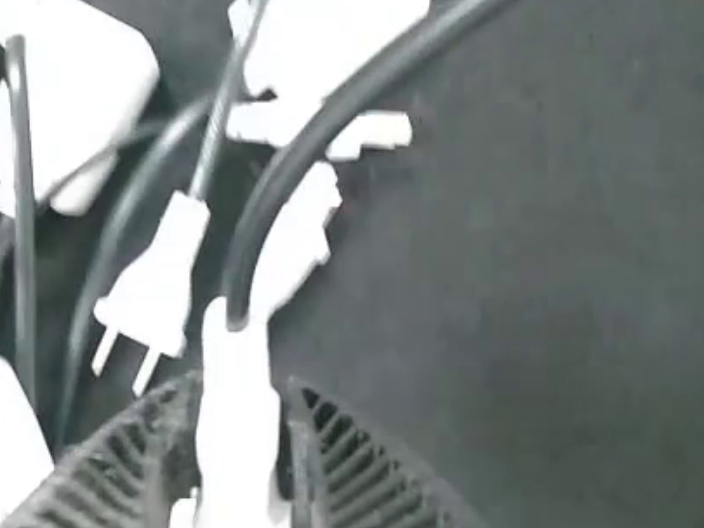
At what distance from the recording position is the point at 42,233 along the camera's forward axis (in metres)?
0.21

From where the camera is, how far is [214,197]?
21.8 centimetres

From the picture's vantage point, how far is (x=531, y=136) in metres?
0.23

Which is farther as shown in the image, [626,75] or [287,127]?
[626,75]

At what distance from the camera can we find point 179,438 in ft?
0.38

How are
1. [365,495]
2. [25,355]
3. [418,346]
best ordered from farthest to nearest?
[418,346], [25,355], [365,495]

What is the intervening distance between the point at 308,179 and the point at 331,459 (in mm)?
111

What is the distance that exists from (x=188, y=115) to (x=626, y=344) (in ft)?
0.45

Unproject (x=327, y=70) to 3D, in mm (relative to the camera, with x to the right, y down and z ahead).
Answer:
(-6, -50, 208)

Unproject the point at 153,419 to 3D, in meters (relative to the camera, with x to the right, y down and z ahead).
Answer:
(-0.030, 0.024, 0.118)

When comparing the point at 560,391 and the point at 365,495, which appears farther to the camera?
the point at 560,391

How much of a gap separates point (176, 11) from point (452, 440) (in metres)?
0.14

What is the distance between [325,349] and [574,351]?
0.226 feet

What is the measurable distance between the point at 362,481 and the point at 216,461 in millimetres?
28

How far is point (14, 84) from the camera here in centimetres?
19.4

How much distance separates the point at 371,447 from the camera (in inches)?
4.37

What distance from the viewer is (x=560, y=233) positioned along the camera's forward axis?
22.8 centimetres

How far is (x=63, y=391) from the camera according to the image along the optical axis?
206 millimetres

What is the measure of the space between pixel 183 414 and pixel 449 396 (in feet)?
0.37

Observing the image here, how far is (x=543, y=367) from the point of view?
0.22 m

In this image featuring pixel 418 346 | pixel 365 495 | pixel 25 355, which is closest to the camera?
pixel 365 495

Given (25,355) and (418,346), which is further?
(418,346)

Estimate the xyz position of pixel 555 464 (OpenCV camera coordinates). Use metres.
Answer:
(0.055, 0.055, 0.219)
